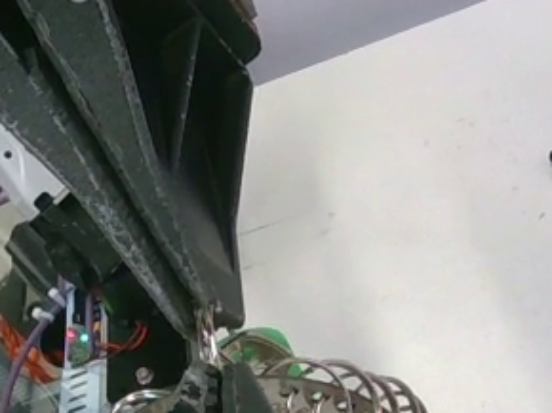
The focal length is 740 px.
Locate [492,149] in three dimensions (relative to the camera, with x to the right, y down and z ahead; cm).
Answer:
(17.5, -4.5, 62.2)

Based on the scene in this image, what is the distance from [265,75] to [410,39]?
174 mm

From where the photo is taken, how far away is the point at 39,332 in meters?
0.63

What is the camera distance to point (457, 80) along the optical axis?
0.70 metres

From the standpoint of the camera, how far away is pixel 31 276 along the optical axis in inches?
27.31

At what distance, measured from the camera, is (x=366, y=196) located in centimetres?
62.8

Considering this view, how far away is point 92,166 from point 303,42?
0.70 metres

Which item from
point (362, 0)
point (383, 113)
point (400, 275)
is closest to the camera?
point (400, 275)

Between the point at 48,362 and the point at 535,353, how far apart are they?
390 millimetres

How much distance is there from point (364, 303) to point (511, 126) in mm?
204

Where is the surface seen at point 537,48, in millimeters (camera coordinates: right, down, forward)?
(232, -139, 692)

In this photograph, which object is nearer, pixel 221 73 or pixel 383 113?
pixel 221 73

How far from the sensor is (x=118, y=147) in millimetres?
158

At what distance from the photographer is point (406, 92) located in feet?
2.32

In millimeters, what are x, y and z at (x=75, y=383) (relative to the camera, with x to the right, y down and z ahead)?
(-164, 144, 585)

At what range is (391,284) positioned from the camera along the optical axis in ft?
1.82

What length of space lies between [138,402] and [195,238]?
41.7 centimetres

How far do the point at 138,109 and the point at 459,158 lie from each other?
50.1cm

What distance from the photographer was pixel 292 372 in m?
0.16

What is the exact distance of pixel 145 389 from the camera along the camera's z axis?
0.55m

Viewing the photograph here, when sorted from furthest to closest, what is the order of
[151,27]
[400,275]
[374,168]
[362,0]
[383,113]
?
[362,0]
[383,113]
[374,168]
[400,275]
[151,27]

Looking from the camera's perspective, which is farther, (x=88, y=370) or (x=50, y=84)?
(x=88, y=370)

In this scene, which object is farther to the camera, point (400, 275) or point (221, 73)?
point (400, 275)
